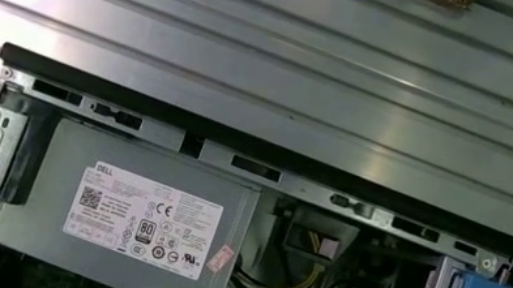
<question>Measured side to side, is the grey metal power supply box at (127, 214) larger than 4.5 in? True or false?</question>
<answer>False.</answer>
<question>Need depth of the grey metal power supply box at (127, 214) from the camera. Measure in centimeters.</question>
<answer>Close to 28.1 cm.</answer>
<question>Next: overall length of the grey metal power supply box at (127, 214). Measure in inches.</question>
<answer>Somewhere around 4.6 in.</answer>
